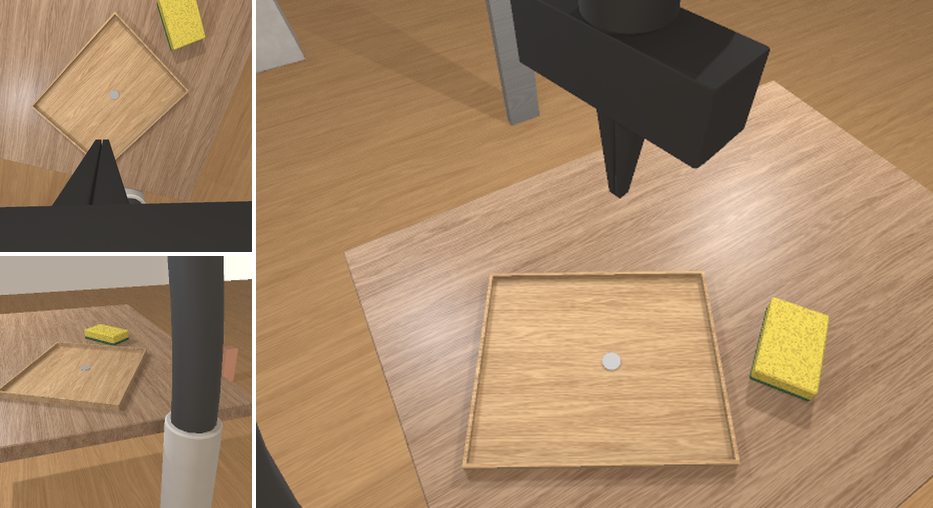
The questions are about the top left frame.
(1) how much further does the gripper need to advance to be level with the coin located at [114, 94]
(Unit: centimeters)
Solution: 28.6 centimeters
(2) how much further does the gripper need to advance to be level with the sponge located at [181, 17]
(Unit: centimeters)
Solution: 26.5 centimeters
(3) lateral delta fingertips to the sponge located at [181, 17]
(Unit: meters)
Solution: Right 0.149 meters
